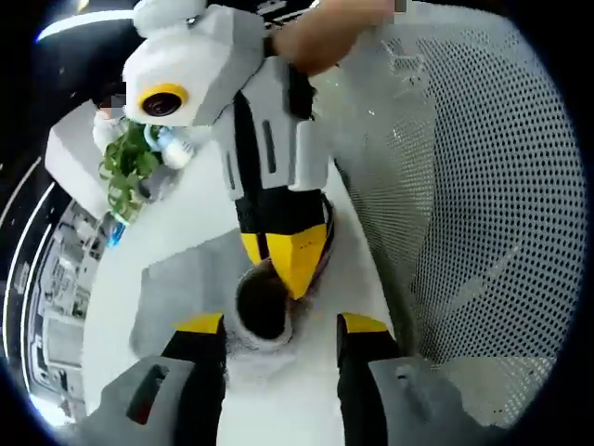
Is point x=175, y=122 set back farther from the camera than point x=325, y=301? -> no
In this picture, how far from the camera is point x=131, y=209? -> 55.6 cm
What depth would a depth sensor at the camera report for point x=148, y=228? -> 45.4 cm
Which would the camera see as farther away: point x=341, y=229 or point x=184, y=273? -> point x=184, y=273
